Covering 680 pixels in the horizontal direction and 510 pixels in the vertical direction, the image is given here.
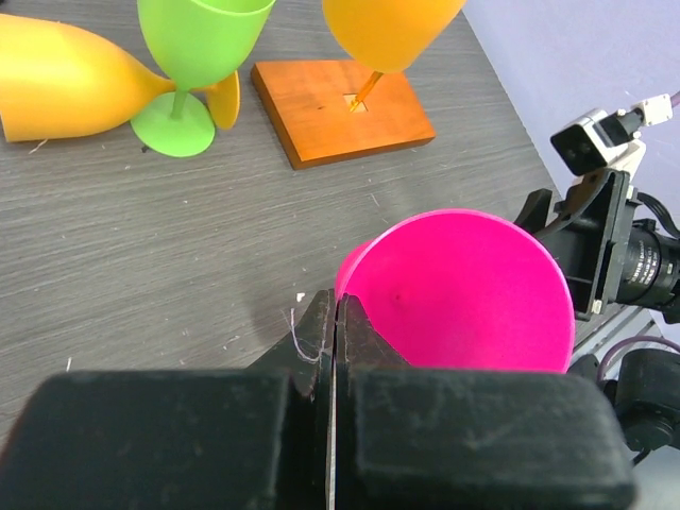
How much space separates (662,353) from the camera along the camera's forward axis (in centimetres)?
41.5

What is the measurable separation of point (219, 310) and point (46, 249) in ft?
0.433

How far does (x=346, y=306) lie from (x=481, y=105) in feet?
2.042

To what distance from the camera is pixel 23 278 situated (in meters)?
0.285

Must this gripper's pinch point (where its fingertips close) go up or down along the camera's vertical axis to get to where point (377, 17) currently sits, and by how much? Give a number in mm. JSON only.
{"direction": "up", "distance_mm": 167}

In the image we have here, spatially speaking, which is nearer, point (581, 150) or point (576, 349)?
point (581, 150)

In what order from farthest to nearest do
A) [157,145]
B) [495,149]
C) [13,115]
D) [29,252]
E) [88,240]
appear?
[495,149]
[157,145]
[88,240]
[29,252]
[13,115]

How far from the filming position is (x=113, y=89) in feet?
0.987

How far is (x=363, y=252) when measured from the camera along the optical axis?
0.140m

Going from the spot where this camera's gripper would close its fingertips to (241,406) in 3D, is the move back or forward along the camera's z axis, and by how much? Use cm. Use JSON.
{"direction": "back", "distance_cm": 11.7}

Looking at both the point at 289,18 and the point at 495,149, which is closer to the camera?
the point at 289,18

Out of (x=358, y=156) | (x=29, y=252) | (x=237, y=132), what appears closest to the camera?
(x=29, y=252)

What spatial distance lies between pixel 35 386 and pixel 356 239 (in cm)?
29.4

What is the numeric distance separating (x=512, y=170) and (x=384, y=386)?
2.185ft

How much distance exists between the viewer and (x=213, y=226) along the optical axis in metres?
0.366

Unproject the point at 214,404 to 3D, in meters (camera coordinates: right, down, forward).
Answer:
(-0.010, 0.012, 0.033)

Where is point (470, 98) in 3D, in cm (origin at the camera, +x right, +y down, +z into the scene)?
(20.2, -24.7, 64.3)

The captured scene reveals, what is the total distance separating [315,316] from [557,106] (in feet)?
2.460

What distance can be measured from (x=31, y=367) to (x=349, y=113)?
0.375 m

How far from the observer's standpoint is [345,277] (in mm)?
138

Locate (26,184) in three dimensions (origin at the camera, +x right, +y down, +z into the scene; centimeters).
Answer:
(-23.4, -5.4, 30.5)

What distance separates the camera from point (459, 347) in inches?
6.76

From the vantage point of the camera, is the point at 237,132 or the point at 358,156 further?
the point at 358,156

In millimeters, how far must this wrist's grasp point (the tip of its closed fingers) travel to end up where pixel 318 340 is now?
51

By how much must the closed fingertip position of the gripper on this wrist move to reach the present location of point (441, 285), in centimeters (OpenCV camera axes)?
(4.4, -0.5, 2.4)

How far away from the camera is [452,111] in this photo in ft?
1.992

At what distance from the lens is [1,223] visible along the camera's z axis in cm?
29.0
